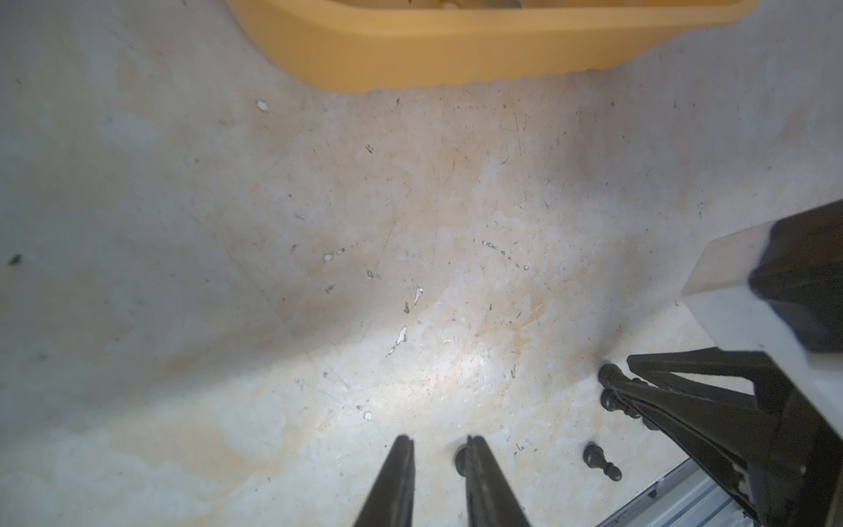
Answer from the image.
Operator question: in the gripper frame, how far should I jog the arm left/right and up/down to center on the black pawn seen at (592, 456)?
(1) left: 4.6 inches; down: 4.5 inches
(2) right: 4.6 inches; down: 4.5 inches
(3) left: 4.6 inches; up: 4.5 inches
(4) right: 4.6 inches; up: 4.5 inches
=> (2) right: 4.6 inches; down: 4.5 inches
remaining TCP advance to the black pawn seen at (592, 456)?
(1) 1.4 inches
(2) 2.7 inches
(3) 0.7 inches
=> (2) 2.7 inches
